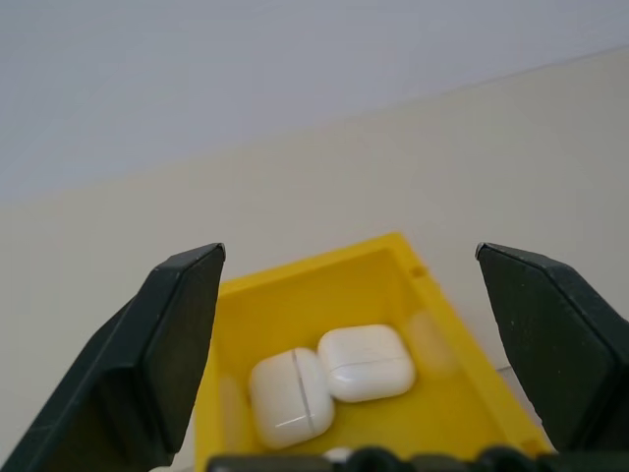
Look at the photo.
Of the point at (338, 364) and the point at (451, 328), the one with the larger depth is the point at (338, 364).
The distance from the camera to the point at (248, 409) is 209 mm.
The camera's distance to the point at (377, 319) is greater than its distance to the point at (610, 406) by 177 mm.
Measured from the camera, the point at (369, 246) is 217 mm away.
